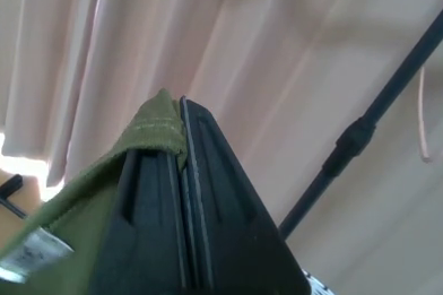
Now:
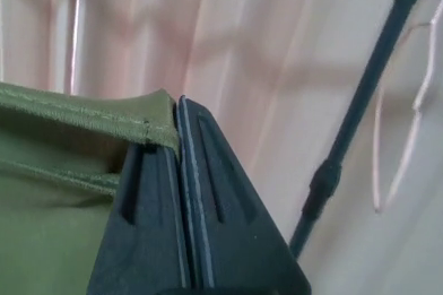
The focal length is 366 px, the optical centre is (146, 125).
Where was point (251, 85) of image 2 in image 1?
[287, 34]
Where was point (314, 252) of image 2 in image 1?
[312, 215]
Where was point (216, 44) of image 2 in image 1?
out of view
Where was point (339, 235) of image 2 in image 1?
[341, 202]
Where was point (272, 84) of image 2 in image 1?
[310, 36]
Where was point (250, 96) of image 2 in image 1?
[283, 46]
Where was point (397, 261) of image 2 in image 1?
[391, 235]
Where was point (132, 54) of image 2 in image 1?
out of view
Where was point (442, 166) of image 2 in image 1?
out of view
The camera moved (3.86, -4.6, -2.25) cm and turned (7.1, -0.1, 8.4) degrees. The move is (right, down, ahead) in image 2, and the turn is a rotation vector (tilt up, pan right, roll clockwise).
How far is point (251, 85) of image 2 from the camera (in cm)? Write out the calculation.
Same point in image 1: (287, 34)
Lens distortion: small
Corrected for the turn = (287, 34) rotated by (-7.1, 0.1, -8.4) degrees = (273, 62)
Disparity in y = 62 - 85 = -23 px
Pixels from centre = 62 - 125 = -63 px
Depth = (focal length × move down - pixels from centre × move ahead) / disparity = (366 × (-4.6) - (-63) × (-2.25)) / (-23) = (-1683.6 - 141.75) / (-23) = -1825.35 / (-23) = 79.4 cm
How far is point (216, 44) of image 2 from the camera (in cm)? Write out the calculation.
Same point in image 1: out of view, so can't triangulate
Depth by eye ≈ 76.9 cm
